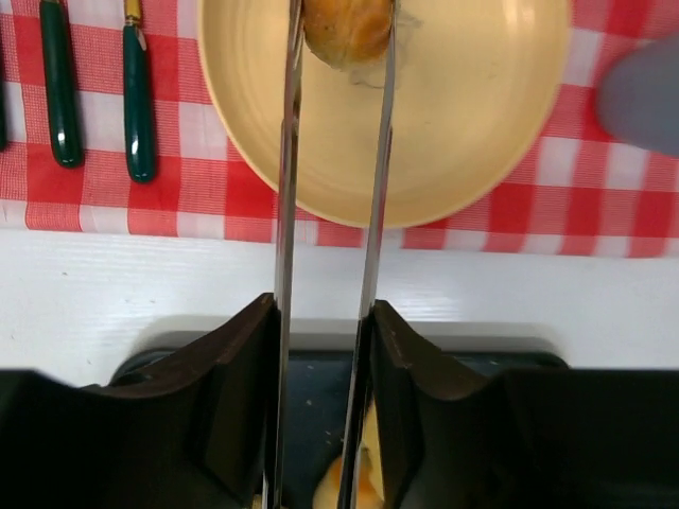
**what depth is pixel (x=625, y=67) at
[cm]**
~24.5 centimetres

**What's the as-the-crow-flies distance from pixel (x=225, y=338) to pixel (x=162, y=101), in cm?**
~18.5 centimetres

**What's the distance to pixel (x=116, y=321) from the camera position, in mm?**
~277 millimetres

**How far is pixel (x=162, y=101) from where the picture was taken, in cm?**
~23.3 centimetres

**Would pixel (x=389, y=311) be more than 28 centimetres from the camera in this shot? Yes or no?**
no

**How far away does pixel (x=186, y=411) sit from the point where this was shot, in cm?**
~6.2 centimetres

